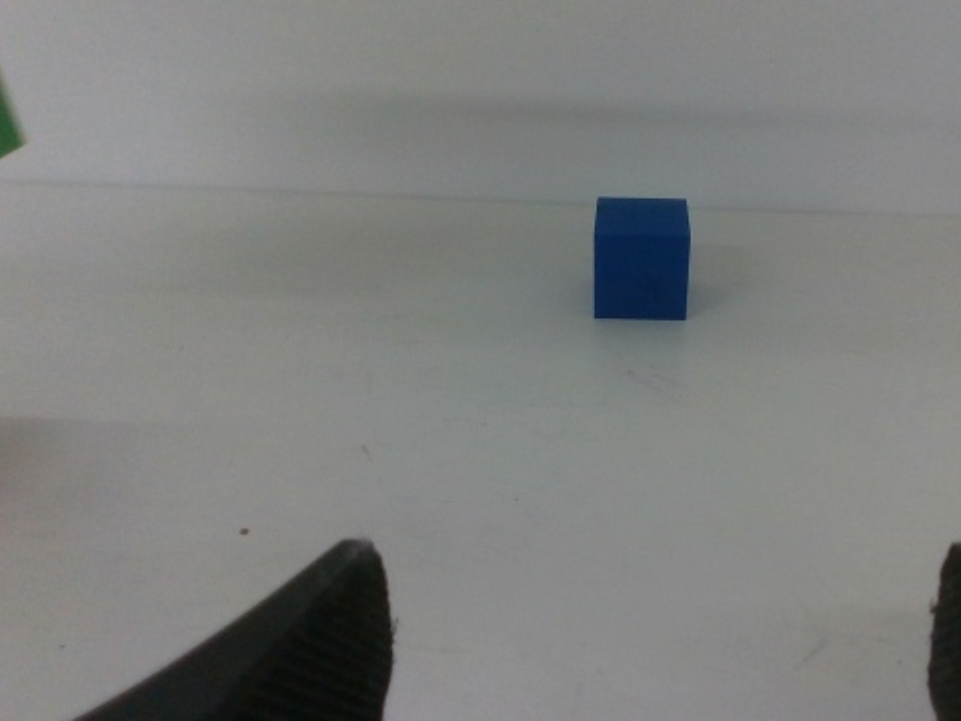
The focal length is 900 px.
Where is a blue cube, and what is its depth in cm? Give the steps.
Location: (643, 259)
Edge pixels: (641, 199), (641, 319)
Apparent size = 319 - 199 = 120 px
True size ~ 6.7 cm
Distance from the camera = focal length * true size / apparent size = 900 * 6.7 / 120 = 50.2 cm
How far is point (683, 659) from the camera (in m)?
0.297
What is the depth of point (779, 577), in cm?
32.9
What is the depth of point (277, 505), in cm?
35.9
